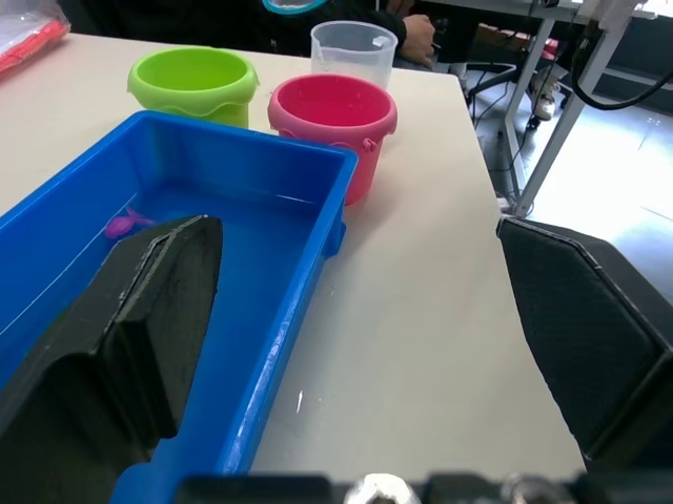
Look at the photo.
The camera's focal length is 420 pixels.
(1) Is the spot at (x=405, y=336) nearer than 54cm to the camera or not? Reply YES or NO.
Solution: YES.
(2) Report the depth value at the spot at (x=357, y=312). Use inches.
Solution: About 12.7in.
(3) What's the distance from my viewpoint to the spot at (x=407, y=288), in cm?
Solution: It's 34.4cm away.
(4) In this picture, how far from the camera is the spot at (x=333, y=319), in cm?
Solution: Around 31.5cm.
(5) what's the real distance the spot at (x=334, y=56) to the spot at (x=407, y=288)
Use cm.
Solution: Roughly 27.5cm in a straight line.
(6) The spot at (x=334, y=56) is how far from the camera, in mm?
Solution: Maybe 454mm.
